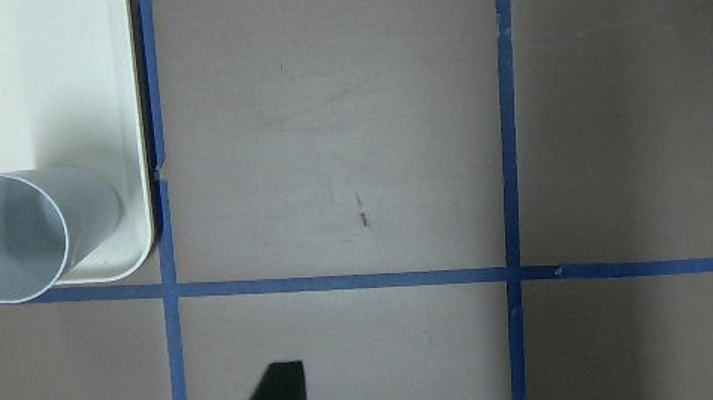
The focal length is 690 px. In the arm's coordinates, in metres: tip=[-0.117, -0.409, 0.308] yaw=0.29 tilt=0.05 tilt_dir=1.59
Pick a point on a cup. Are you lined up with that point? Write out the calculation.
Cup: at (45, 242)
Where the gripper would land: (476, 176)
Error right in the image ≈ -0.289 m
Error up in the image ≈ -0.035 m
Image right, in the arm's axes = (cos(yaw), sin(yaw)) = (cos(0.29), sin(0.29)) = (0.958, 0.286)
Image up, in the arm's axes = (-sin(yaw), cos(yaw)) = (-0.286, 0.958)
Move = error right · image right + error up · image up = -0.289 · (0.958, 0.286) + (-0.035) · (-0.286, 0.958) = (-0.267, -0.116) m
Target = tip + move = (-0.117, -0.409) + (-0.267, -0.116) = (-0.384, -0.525) m
Distance to move = √((-0.267)² + (-0.116)²) = 0.291 m
Lined up (within 0.02 m)? 0.291 ≥ 0.02, so no
